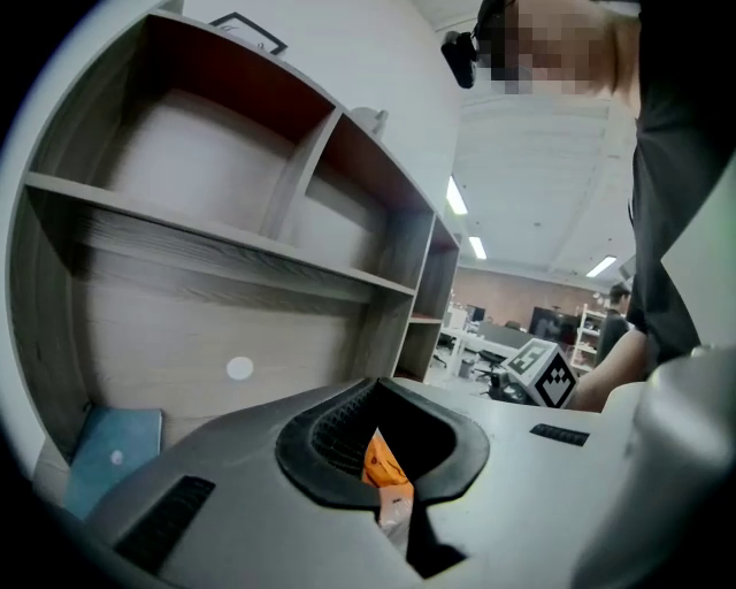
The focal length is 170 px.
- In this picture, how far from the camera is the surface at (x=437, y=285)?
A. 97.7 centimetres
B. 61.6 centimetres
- B
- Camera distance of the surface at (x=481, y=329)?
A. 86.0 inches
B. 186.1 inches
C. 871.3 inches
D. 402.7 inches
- A
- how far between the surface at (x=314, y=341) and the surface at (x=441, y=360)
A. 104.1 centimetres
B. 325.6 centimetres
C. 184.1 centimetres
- B
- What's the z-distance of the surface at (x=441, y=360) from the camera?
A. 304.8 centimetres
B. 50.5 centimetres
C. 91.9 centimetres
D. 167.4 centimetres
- A
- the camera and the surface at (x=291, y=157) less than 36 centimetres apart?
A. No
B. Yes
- B
